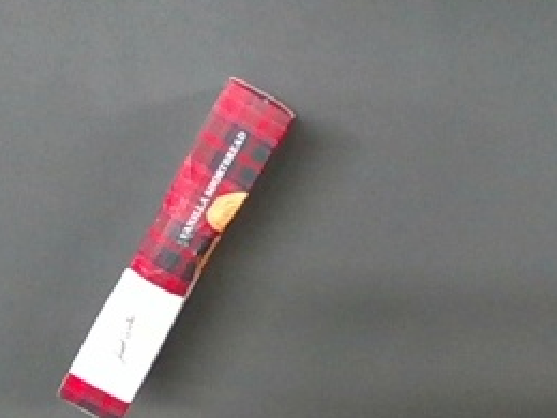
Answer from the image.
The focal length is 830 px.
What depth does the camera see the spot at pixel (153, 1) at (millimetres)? The depth is 535 millimetres.
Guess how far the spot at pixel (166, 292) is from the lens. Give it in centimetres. 47.9 centimetres, roughly.
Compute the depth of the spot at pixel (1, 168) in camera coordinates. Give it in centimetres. Somewhere near 54.5 centimetres.
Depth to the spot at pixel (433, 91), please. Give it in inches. About 21.6 inches.
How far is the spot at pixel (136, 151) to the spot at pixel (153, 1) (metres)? Straight line: 0.094 metres.
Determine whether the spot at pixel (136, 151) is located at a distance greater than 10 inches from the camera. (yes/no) Yes.
